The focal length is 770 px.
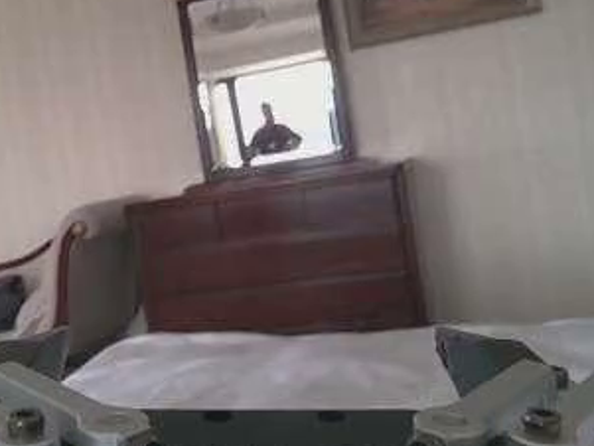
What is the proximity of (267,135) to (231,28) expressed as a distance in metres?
0.515

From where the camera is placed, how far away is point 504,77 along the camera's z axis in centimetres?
331.4

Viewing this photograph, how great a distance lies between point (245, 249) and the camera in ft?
10.281

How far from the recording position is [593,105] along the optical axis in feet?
10.694

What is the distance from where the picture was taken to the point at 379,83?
3418 millimetres

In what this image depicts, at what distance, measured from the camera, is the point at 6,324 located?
332.6cm

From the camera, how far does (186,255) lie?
3.190 m

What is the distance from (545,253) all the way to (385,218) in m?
0.802

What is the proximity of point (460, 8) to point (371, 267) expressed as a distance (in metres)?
1.185

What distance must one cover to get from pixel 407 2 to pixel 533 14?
51.8cm

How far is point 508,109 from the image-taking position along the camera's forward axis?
332.7 centimetres

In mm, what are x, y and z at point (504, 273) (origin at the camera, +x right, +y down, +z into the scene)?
(873, 208, 3420)

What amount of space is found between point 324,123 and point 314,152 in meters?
0.139

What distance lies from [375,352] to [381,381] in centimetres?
16.1

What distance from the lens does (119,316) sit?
3502mm

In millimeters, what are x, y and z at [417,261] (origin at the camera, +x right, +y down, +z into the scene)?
(450, 141, 3022)

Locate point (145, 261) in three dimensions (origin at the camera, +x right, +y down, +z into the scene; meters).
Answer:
(-0.643, 0.160, 3.232)

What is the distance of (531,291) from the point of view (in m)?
3.406
